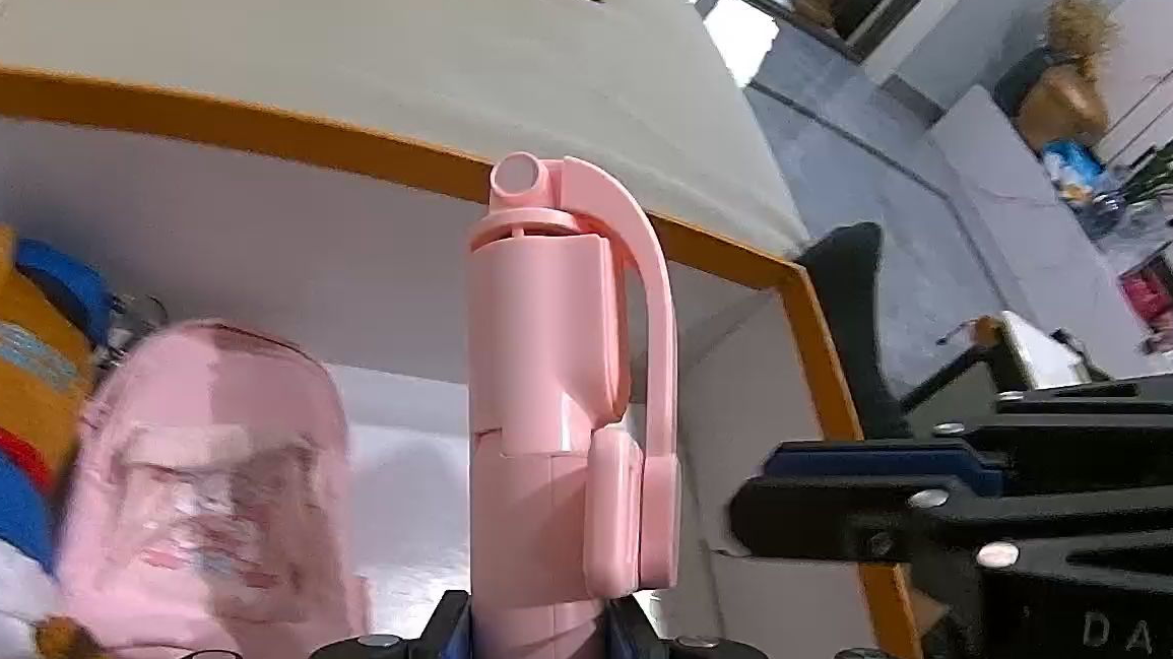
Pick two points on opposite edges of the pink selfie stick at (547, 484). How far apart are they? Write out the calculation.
True size ≈ 3.7 cm
Opposite edges: (471, 485), (678, 484)
Apparent size = √((678 - 471)² + (485 - 484)²) = 207 px
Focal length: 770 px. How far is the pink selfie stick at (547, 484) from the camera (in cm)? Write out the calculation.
Depth = focal length × true size / apparent size = 770 × 3.7 / 207 = 13.8 cm
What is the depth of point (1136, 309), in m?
1.878
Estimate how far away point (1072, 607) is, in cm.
9.4
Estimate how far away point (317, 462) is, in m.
0.224
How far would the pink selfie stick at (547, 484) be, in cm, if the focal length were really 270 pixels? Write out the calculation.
Depth = focal length × true size / apparent size = 270 × 3.7 / 207 = 4.8 cm
